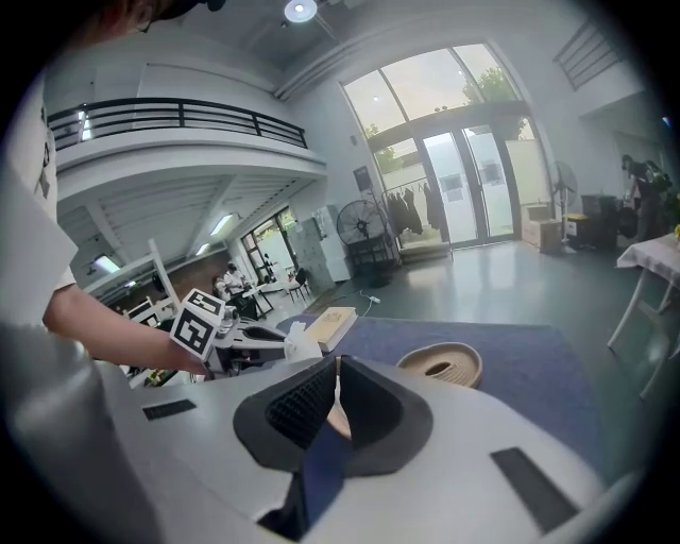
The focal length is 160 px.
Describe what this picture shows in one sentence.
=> A fisheye view from a gripper shows its black jaws over a blue-grey table with a beige dish, a person's arm with a second gripper bearing black-and-white markers at the left, and a large bright hall with a balcony and tall glass doors behind.
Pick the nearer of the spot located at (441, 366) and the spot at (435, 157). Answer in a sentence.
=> In the depth comparison of the spot located at (441, 366) and the spot at (435, 157), the closer one is the spot located at (441, 366).
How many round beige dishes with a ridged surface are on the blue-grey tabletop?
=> One
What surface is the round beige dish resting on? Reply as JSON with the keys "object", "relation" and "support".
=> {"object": "round beige dish", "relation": "on", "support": "blue-grey tabletop"}
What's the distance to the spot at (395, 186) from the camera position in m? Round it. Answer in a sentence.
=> From the viewpoint of this photo, the spot at (395, 186) is 2.9 metres away.
